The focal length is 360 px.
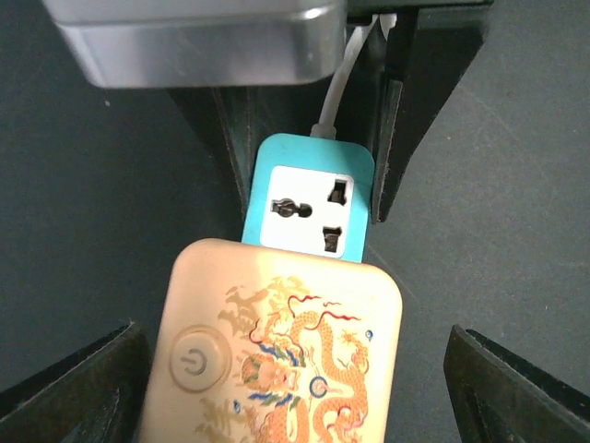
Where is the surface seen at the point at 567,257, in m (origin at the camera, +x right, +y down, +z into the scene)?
(0.123, 0.016, 0.163)

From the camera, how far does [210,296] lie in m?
0.084

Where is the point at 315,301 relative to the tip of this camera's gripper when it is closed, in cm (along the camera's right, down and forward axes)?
(0.4, -1.5, -1.3)

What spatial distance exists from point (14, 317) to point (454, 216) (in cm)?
22.5

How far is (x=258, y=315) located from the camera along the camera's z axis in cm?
8.3

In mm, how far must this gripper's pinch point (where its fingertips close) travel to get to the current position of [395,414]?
95

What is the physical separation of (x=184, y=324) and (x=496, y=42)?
19.4cm

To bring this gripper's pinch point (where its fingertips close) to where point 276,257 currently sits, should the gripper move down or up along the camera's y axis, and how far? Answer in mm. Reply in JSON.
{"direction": "up", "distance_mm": 25}

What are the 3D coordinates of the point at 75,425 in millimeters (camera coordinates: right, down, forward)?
(-40, 37, 65)

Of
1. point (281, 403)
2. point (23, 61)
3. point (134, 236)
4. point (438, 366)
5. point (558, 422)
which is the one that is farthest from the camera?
point (23, 61)

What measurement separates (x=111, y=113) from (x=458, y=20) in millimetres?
176

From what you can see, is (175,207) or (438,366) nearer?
(438,366)

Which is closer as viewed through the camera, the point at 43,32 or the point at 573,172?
the point at 573,172

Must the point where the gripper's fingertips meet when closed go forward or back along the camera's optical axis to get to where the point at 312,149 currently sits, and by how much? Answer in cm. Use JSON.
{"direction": "forward", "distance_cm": 5.4}

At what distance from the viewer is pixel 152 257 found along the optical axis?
18.2 centimetres

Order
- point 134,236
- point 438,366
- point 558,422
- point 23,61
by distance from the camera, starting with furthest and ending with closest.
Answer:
point 23,61
point 134,236
point 438,366
point 558,422

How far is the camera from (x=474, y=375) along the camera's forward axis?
0.079 meters

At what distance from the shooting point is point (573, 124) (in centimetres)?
17.0

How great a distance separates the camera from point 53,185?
0.631 ft

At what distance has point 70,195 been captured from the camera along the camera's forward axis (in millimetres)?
191

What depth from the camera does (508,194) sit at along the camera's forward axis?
0.554 ft

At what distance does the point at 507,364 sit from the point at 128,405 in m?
0.084

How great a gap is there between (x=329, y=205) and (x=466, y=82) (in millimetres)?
100

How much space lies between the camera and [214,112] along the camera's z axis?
4.60 inches

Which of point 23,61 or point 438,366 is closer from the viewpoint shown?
point 438,366

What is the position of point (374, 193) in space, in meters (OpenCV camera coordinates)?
(0.030, -0.011, 0.138)
